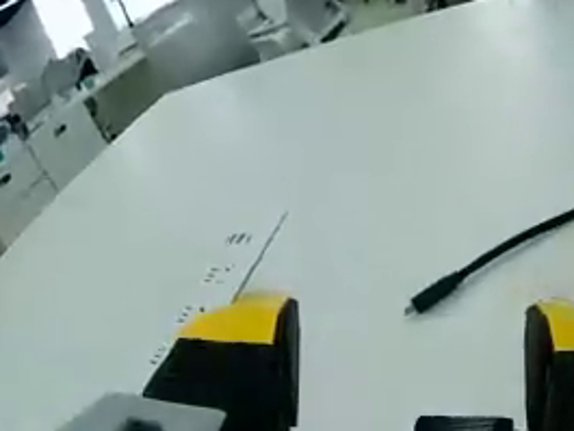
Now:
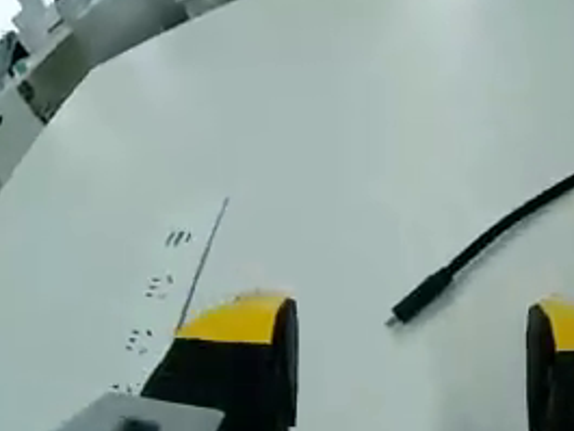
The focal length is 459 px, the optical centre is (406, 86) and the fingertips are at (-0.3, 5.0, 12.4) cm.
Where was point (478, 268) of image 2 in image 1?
[487, 274]
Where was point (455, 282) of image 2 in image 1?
[466, 283]
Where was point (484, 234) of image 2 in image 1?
[498, 246]
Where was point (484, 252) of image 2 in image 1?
[494, 262]
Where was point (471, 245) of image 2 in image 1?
[484, 254]
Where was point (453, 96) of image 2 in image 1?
[489, 141]
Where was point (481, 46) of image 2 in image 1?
[519, 102]
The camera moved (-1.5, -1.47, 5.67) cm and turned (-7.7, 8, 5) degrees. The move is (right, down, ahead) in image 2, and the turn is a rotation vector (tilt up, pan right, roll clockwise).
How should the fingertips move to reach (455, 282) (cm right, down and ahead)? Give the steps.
Same point in image 1: (466, 283)
Lens distortion: large, but it has little effect on this depth
With the camera's turn undone = (466, 283) rotated by (7.7, -8, -5) degrees = (414, 209)
Shift in y = 209 - 282 = -73 px
Pixels from centre = 209 - 86 = 123 px
Depth = (focal length × move down - pixels from centre × move ahead) / shift = (459 × (-1.47) - 123 × 5.67) / (-73) = (-674.73 - 697.41) / (-73) = -1372.14 / (-73) = 18.8 cm
Right of the camera ≈ 2.2 cm
Down from the camera ≈ 8.6 cm
Offset = (right, down, depth) - fingertips = (2.2, 8.6, 18.8) - (-0.3, 5.0, 12.4) = (2.5, 3.6, 6.4) cm
Would closing now pinch that exact spot? no
